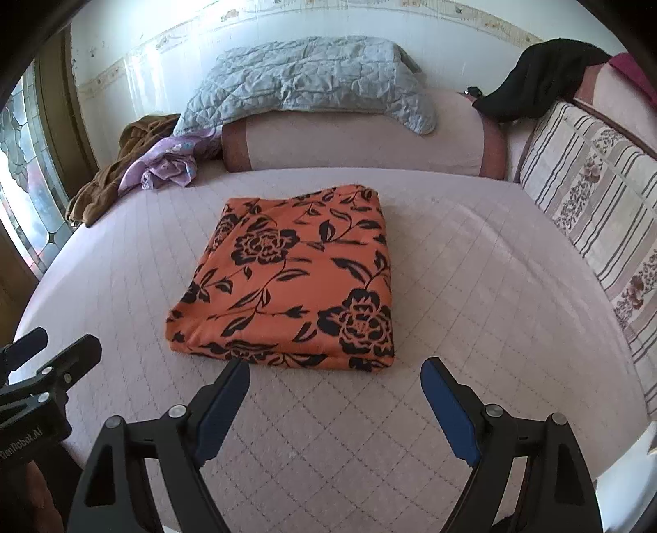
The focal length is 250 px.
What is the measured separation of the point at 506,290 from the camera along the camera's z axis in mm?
319

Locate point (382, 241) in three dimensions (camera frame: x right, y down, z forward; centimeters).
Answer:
(5.7, -5.3, 28.9)

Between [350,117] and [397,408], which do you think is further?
[350,117]

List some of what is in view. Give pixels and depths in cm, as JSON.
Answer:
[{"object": "orange floral garment", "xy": [287, 279], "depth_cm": 25.4}]

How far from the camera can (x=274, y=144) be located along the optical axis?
1.842ft

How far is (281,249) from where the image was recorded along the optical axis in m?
0.285

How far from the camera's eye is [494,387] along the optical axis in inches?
9.04

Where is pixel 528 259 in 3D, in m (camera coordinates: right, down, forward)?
(0.361, -0.051, 0.366)

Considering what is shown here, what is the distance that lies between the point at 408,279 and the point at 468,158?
0.475 meters

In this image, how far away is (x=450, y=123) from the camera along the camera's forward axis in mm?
500

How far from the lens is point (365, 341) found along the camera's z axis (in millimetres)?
212

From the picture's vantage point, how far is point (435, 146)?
0.539m

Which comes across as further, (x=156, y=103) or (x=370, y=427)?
(x=156, y=103)

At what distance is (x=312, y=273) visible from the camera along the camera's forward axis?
0.256 meters

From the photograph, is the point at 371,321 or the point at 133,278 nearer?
the point at 371,321

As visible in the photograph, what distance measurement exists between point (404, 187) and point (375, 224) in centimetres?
27.3

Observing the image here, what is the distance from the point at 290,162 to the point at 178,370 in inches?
21.68

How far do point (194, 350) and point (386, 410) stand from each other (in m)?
0.209
